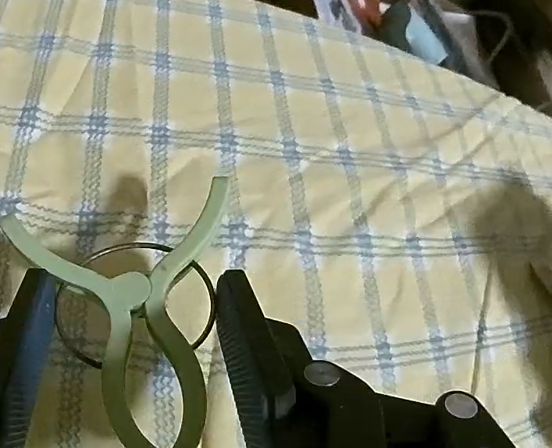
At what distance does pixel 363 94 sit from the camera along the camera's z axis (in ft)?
0.84

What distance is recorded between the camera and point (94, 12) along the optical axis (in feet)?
0.70

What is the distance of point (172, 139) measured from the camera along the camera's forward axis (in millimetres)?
192

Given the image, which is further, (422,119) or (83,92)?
(422,119)

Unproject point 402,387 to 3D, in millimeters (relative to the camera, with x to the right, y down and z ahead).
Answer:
(52, 62, 175)

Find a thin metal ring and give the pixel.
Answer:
[212,296]

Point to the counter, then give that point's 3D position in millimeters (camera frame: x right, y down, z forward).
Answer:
(294, 141), at (9, -37, 218)

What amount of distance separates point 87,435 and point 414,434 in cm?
9.3

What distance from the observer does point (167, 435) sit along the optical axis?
0.14 m

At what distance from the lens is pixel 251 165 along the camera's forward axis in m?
0.20

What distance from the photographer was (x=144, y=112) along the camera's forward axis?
0.19m

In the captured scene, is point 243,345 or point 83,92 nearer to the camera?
point 243,345

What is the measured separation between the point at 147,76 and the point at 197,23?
55mm

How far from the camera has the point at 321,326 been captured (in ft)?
0.57

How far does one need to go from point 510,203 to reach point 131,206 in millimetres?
212

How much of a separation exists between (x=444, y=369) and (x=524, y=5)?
0.70 meters

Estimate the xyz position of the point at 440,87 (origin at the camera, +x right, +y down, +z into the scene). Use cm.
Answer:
(11.1, -8.2, 29.3)

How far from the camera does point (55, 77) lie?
0.18 metres
